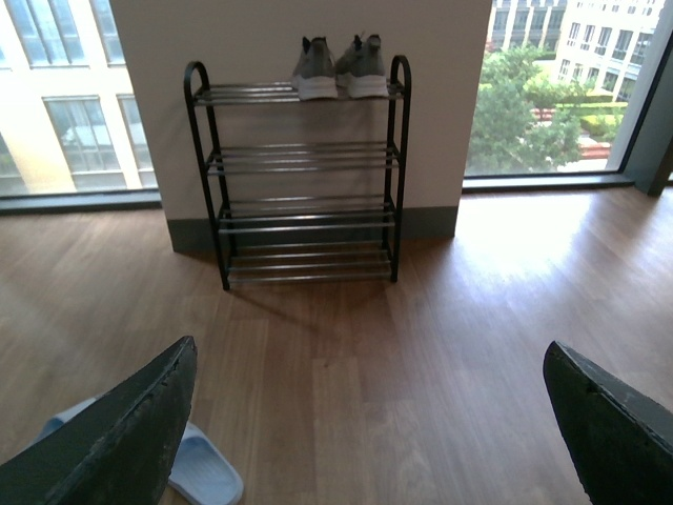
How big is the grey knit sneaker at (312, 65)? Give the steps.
Actual size ≈ 11.9 cm
Edges: (310, 41), (315, 98)
Apparent size = √((315 − 310)² + (98 − 41)²) = 57 px
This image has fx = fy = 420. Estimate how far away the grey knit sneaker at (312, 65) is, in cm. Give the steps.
Depth = focal length × actual size / apparent size = 420 × 11.9 / 57 = 87.7 cm
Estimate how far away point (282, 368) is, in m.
0.840
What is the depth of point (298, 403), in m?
0.769
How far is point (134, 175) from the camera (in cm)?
148.9
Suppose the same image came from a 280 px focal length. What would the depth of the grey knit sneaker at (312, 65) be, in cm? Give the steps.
Depth = focal length × actual size / apparent size = 280 × 11.9 / 57 = 58.5 cm
